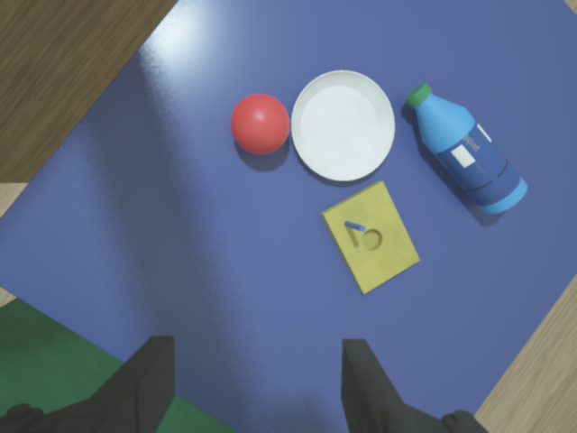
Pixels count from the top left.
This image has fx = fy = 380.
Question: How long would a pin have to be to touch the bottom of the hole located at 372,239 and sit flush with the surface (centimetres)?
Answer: 1.3cm

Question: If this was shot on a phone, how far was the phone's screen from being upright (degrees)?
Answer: 78°

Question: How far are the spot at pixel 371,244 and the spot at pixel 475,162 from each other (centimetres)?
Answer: 16.1cm

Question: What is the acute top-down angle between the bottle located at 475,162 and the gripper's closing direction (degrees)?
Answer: 44°

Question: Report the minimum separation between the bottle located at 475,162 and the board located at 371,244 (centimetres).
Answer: 7.1cm

